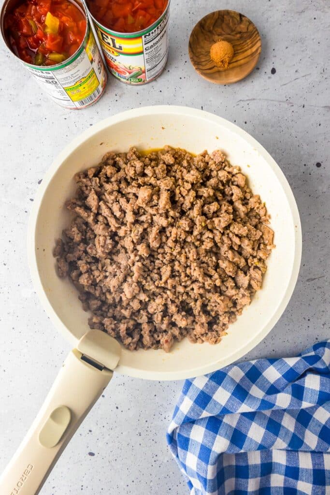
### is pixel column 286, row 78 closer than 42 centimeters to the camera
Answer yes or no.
No

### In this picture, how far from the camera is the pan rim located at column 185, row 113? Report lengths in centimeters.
Approximately 51.7 centimeters

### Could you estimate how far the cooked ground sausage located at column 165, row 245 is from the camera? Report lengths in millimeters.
Approximately 523 millimeters

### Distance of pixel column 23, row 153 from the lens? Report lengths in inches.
Approximately 23.3 inches

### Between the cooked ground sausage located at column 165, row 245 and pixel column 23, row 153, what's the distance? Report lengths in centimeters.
Approximately 18.8 centimeters

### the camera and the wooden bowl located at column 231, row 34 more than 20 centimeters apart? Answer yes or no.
Yes

